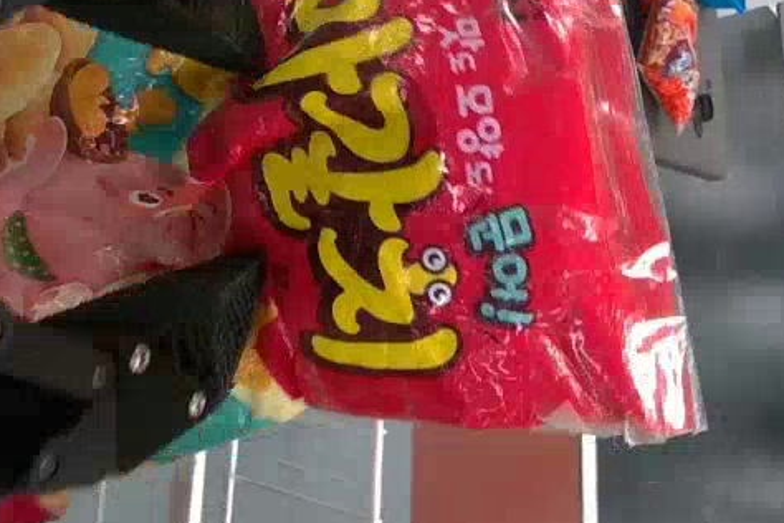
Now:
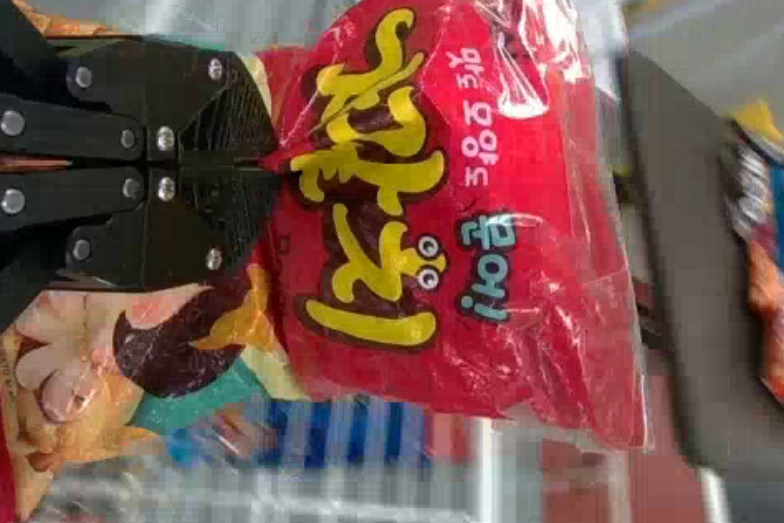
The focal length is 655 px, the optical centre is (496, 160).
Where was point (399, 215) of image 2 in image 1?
moved
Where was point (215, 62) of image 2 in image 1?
moved
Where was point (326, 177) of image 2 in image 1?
moved
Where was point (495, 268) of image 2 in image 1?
moved
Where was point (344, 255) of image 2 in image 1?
moved
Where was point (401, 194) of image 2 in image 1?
moved
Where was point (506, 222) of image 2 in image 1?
moved
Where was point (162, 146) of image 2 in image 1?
moved
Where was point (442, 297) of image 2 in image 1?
moved
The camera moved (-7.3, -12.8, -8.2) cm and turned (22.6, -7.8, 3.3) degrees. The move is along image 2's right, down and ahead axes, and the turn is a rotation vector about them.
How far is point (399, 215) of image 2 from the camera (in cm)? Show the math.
Match in image 1: it moved, so can't triangulate
Estimated depth: about 16.8 cm
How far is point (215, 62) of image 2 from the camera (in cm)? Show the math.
Match in image 1: it moved, so can't triangulate
Estimated depth: about 15.1 cm
